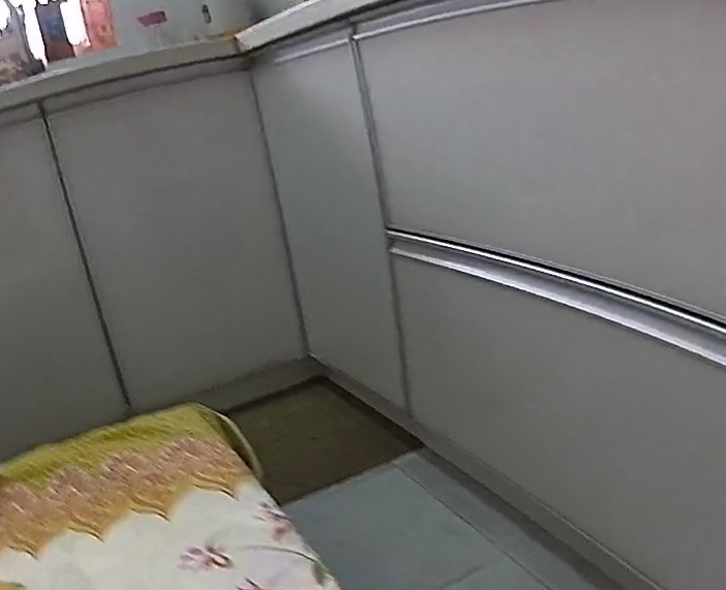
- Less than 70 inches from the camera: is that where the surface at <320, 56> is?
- Yes
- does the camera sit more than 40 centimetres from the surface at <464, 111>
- Yes
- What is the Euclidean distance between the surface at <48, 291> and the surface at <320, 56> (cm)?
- Roughly 64.4 centimetres
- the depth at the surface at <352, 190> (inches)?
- Roughly 41.0 inches
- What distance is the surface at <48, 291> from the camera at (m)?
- Roughly 1.081 metres
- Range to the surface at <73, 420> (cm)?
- Roughly 115.0 centimetres
